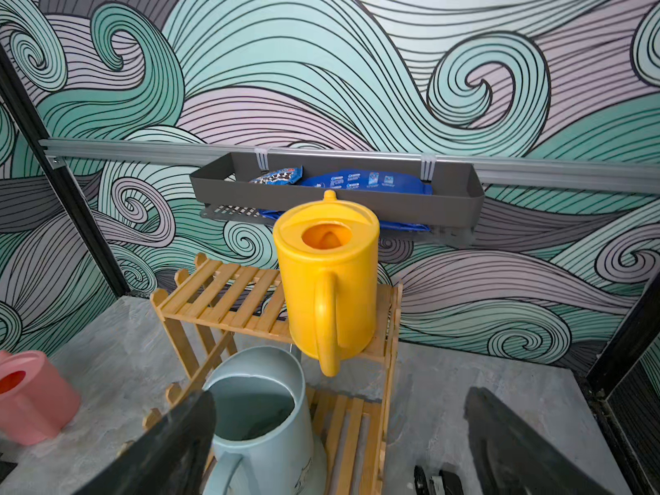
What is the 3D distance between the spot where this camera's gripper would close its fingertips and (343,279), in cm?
13.2

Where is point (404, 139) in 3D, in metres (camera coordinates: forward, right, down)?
(0.445, 0.120, -0.163)

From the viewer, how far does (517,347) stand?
0.58 meters

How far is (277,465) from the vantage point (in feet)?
0.98

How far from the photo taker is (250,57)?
44.7 centimetres

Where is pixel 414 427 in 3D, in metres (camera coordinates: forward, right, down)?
(0.483, 0.148, 0.292)

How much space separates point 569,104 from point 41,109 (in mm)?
978

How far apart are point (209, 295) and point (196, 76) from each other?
1.202ft

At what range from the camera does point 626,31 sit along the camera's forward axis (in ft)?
1.04

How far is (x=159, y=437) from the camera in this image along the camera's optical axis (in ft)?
0.25

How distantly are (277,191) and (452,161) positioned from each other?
0.849 feet

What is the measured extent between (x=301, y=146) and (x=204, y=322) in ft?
1.03

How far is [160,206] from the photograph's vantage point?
66.2cm

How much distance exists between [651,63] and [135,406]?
0.92 meters

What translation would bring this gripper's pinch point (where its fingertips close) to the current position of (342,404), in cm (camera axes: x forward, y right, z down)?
(41.0, 2.2, 21.5)

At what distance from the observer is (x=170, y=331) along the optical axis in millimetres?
362

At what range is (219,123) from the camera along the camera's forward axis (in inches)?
20.35

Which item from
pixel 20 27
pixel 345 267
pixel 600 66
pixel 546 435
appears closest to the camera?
pixel 345 267

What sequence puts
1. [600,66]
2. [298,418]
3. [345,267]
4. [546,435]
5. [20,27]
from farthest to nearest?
[20,27], [546,435], [600,66], [298,418], [345,267]

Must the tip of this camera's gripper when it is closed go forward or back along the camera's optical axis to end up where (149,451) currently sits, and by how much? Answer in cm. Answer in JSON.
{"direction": "back", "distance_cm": 2.4}

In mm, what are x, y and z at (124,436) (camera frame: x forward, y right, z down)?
(487, -353, 303)

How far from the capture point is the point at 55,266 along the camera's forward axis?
0.69m

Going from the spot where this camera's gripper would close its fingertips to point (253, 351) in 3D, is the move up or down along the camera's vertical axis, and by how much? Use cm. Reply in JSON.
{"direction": "down", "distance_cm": 7.1}

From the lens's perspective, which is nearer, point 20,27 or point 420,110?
point 420,110

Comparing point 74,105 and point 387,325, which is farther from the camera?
point 74,105

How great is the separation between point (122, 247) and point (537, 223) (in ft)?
3.17
